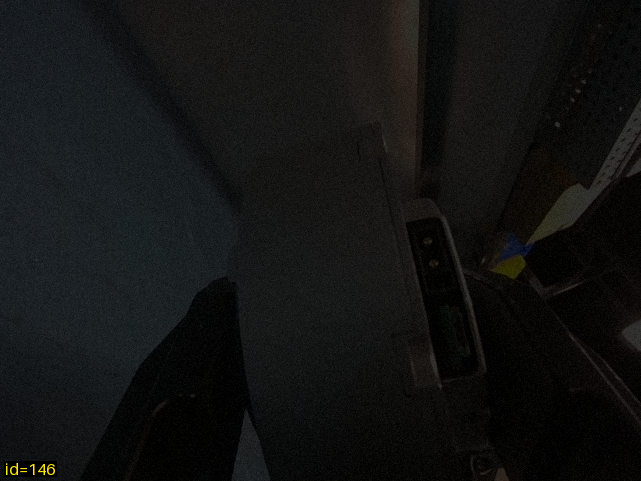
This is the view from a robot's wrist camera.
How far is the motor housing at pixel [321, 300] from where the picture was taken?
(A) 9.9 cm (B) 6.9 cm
B

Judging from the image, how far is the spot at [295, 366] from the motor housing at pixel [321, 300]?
1.2 cm.

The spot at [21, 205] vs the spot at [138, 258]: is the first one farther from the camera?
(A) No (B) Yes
A

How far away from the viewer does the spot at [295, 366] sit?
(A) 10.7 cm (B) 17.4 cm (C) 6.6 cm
C

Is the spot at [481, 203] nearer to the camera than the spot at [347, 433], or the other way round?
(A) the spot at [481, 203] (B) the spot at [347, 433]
B

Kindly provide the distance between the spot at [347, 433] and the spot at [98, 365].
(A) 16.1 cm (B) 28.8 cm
A

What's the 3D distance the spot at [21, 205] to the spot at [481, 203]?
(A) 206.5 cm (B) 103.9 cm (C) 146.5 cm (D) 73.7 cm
D

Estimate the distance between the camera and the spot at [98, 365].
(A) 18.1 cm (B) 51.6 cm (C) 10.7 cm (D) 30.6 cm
A

